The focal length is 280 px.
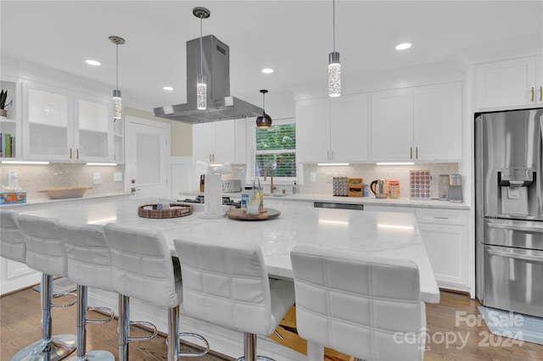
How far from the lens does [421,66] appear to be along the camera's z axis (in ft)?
10.8

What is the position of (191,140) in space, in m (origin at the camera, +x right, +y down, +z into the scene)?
(-1.55, -0.78, 5.40)

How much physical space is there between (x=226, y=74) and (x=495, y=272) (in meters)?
3.15

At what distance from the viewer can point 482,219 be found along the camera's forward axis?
8.96ft

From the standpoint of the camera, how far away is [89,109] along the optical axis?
395 cm

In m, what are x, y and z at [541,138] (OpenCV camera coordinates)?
(2.41, -0.37, 2.49)

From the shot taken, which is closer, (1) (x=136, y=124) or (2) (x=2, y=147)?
(2) (x=2, y=147)

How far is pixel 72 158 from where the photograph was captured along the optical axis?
369 cm

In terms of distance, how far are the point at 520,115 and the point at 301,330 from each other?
115 inches

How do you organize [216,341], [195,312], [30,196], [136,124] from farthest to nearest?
[136,124] > [30,196] > [216,341] > [195,312]

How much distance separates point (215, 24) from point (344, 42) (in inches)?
48.5

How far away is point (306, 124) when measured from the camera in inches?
157

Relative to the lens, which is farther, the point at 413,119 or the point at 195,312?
the point at 413,119

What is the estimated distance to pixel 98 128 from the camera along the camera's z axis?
4.06m

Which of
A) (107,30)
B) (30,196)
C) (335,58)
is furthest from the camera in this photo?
(30,196)

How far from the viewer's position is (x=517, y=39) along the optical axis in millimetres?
2615

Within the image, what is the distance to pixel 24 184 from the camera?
3.44 meters

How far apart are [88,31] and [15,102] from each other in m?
1.54

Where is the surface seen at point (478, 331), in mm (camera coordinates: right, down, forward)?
(1693, 1236, 2275)

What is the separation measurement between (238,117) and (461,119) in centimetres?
254

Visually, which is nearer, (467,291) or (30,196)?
(467,291)

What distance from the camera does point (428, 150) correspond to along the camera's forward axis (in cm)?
334

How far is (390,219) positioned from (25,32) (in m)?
3.46
